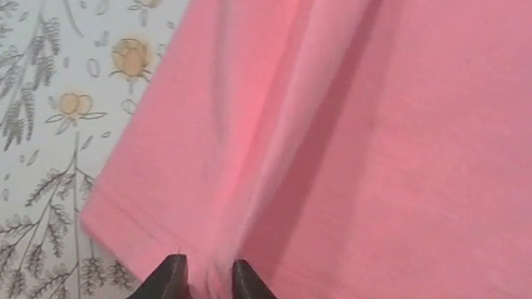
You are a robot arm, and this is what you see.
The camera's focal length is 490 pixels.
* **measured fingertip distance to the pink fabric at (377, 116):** 4.3 inches
